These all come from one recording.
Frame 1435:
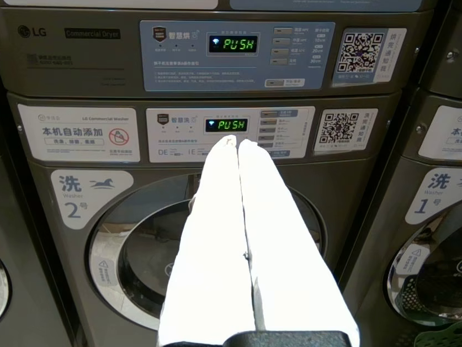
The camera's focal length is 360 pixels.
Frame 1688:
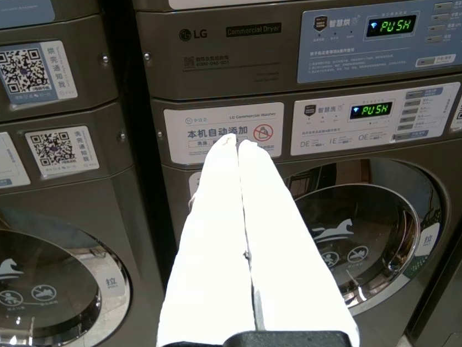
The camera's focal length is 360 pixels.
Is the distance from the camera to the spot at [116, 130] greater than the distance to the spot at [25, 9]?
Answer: yes
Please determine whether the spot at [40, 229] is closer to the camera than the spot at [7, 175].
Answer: no
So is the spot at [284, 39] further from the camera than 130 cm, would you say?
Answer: no
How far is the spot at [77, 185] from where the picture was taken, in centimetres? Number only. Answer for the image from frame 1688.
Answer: 62.7
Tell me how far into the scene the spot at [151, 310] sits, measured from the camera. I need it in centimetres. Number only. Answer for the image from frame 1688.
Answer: 89.4
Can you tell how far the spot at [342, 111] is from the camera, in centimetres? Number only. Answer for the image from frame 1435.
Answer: 63.5
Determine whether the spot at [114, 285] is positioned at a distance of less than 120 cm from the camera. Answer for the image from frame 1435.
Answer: yes
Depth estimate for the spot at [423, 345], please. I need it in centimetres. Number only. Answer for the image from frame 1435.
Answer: 106.0
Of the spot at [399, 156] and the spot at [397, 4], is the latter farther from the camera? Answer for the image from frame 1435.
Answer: no
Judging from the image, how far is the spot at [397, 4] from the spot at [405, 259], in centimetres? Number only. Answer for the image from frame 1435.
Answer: 57.7
